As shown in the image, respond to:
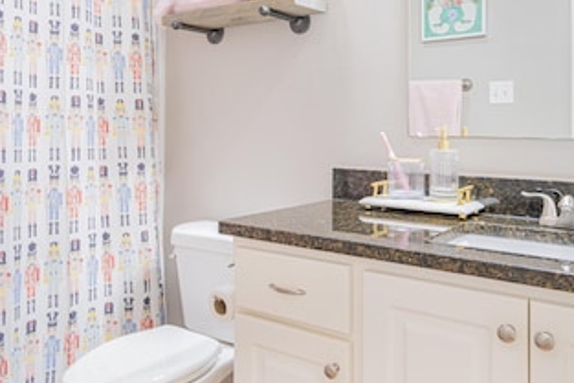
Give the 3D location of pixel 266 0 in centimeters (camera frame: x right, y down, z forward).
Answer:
(-6, -61, 169)

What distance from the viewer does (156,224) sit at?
2313 millimetres

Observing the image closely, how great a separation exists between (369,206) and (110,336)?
46.4 inches

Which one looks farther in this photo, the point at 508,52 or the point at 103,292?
the point at 103,292

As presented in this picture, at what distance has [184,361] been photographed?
1686 millimetres

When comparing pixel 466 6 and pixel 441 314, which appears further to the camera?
pixel 466 6

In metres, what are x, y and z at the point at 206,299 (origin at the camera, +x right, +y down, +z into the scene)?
(-0.28, 0.36, 1.97)

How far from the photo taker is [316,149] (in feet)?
6.21

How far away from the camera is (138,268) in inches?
88.8

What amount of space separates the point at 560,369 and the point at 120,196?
1639 mm

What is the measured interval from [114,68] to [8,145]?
19.5 inches

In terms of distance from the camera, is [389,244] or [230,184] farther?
[230,184]

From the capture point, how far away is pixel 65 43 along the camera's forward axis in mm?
1913

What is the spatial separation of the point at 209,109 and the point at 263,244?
3.22 feet

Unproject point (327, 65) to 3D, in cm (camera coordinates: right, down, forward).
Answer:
(14, -43, 183)

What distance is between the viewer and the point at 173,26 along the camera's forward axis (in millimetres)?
2052

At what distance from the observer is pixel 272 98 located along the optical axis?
1.99 meters

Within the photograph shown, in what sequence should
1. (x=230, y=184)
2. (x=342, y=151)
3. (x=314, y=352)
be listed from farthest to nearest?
(x=230, y=184) > (x=342, y=151) > (x=314, y=352)

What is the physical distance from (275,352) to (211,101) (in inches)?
44.6

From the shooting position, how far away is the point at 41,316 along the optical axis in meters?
1.97

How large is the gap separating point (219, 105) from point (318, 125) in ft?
1.57

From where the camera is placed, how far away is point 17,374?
1.93 m

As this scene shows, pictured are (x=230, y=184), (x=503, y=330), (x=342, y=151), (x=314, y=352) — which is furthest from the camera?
(x=230, y=184)
